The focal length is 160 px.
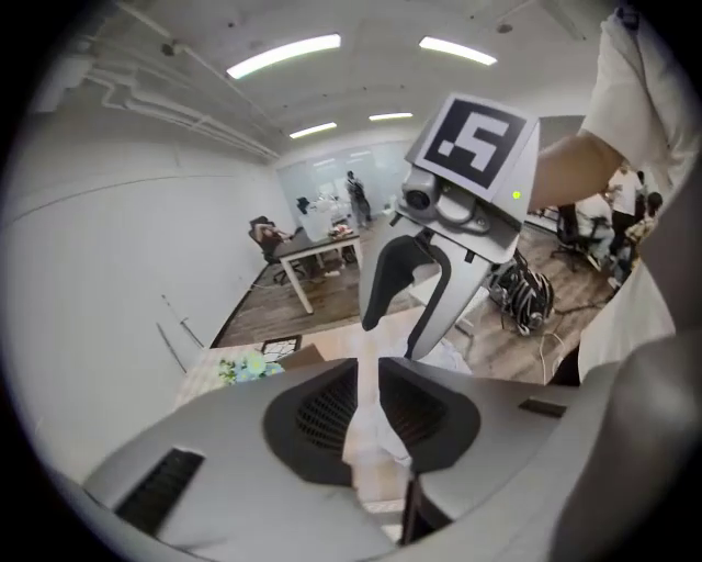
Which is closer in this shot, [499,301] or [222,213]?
[499,301]

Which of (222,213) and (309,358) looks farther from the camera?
(222,213)

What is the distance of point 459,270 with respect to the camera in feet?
0.366

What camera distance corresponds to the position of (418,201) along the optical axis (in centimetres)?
11.6

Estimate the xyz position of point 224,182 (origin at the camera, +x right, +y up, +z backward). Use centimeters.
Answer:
(-243.4, 168.3, -219.7)

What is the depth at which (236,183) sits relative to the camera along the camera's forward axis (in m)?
2.537

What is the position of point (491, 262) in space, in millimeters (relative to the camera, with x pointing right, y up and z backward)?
(98, 11, -106)

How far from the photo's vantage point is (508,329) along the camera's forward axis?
3.342ft

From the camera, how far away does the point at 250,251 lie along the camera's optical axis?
278.2 cm

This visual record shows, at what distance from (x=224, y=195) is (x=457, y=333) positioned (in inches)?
148.68

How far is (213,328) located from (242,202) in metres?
2.432

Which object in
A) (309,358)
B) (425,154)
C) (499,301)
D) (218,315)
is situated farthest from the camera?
(218,315)

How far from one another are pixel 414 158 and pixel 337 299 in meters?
1.898

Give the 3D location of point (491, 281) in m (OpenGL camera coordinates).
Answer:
(1.179, -0.035, -1.285)

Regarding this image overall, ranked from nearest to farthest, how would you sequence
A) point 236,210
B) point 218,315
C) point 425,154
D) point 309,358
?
point 425,154 < point 309,358 < point 218,315 < point 236,210

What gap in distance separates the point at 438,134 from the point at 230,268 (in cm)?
299.5

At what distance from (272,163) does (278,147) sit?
492mm

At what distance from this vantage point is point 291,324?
68.75 inches

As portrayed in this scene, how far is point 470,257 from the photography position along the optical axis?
112 mm

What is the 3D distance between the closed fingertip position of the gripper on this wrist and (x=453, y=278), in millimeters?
79

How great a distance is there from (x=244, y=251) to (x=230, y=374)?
3050 mm

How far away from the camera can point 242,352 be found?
1.621ft

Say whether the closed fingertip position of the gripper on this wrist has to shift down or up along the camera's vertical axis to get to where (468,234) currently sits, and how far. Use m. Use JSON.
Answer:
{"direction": "up", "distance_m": 0.086}

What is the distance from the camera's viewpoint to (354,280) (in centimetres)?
220.1

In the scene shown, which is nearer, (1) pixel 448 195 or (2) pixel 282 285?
(1) pixel 448 195

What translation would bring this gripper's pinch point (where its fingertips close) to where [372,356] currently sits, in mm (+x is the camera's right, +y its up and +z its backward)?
(20, -154, -303)

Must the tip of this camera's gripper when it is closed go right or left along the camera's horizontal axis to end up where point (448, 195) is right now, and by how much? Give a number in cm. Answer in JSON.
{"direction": "right", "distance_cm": 5.7}
